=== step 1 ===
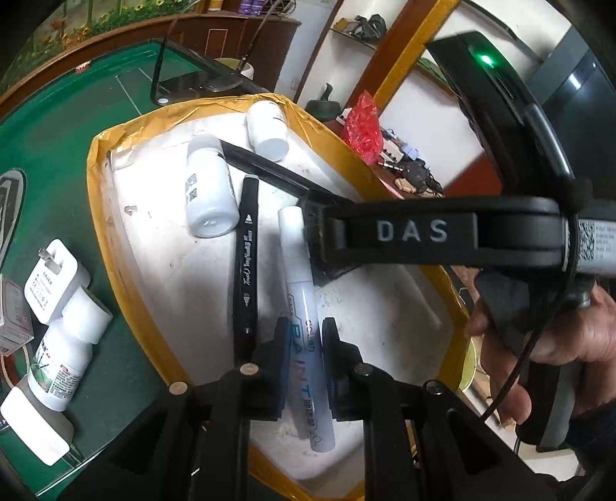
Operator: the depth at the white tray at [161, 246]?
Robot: 136 mm
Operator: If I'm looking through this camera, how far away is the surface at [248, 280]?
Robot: 137 mm
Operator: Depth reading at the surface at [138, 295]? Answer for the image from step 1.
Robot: 97 mm
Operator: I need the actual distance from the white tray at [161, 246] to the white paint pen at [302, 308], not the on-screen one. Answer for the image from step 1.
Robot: 102 mm
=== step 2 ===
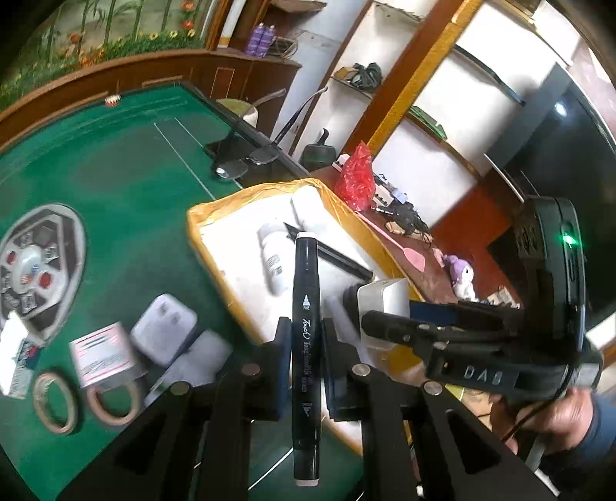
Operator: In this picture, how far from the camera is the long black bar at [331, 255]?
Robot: 276 mm
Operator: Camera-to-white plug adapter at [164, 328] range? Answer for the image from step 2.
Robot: 153 mm
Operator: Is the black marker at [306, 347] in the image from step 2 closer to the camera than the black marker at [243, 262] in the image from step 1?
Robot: yes
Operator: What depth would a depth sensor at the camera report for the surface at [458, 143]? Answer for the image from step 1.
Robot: 834 mm
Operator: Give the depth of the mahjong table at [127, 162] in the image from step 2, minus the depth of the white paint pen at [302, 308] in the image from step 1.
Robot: 133 mm
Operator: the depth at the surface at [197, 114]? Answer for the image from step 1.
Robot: 163 mm
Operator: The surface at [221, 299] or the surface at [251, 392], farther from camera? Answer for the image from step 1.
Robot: the surface at [221, 299]
